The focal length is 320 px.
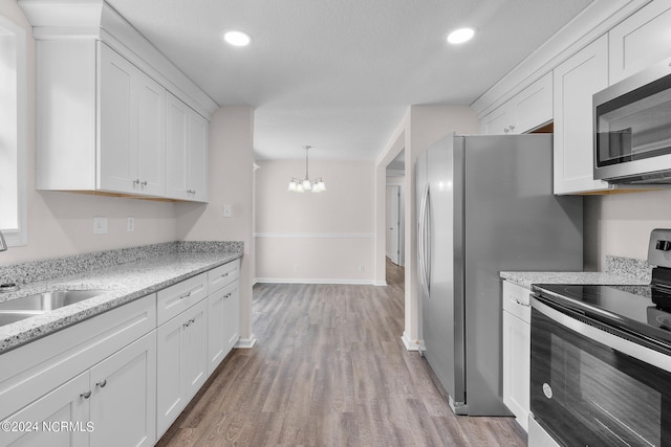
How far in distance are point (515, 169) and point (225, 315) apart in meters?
2.45

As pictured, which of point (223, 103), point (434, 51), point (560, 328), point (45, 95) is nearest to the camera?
point (560, 328)

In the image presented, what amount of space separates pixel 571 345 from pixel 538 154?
124 centimetres

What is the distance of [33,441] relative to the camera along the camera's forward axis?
3.18 feet

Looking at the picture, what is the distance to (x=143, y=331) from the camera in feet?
5.03

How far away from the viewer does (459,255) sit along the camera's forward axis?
2043 mm

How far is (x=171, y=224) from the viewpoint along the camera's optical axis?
3070mm

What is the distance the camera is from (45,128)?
1733 mm

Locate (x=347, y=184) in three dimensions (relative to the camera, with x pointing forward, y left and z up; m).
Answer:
(6.16, -0.23, 0.75)

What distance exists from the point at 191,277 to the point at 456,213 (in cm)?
175

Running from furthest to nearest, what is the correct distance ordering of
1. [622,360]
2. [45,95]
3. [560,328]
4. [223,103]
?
[223,103] → [45,95] → [560,328] → [622,360]

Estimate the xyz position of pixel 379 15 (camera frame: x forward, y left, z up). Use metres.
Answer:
(1.75, -0.24, 1.14)

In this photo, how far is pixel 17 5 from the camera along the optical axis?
163cm

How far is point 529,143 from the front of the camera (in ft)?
6.64

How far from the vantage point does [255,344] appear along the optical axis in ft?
10.3

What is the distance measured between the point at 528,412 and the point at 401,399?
0.84 m

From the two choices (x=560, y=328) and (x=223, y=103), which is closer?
(x=560, y=328)

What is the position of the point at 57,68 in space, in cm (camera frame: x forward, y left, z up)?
(173, 151, 84)

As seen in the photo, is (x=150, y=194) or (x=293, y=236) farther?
(x=293, y=236)

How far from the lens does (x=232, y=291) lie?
112 inches

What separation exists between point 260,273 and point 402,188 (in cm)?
416

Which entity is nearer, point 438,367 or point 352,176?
point 438,367

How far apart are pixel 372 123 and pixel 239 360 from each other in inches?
112
